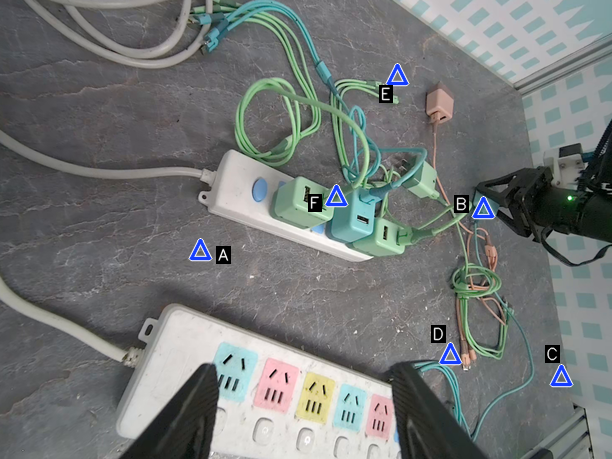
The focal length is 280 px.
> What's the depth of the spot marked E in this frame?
43.8 centimetres
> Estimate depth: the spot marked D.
41.2 centimetres
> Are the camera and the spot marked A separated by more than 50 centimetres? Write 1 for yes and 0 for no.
0
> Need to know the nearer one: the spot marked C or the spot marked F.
the spot marked F
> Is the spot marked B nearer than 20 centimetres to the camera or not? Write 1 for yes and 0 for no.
0
